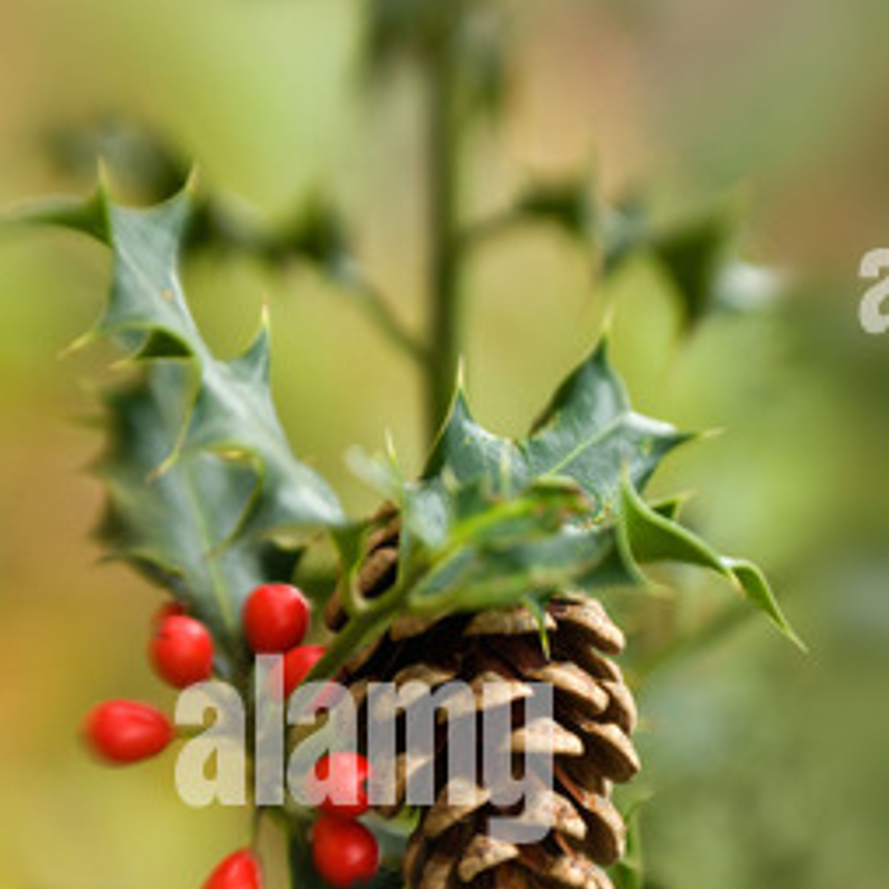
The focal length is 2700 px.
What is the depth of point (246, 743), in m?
0.310
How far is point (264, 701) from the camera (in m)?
0.307
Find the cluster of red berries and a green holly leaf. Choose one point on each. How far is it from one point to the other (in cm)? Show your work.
Cluster of red berries: pixel (323, 789), depth ~ 29.2 cm
Green holly leaf: pixel (187, 432), depth ~ 29.1 cm
Difference across the image ~ 4.1 cm
Depth difference = 29.2 - 29.1 = 0.1 cm
Total distance = sqrt(difference across the image**2 + depth difference**2) = sqrt(4.1**2 + 0.1**2) = 4.1 cm
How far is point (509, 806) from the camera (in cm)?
28.7
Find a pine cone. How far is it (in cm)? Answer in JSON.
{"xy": [551, 799], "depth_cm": 28.5}
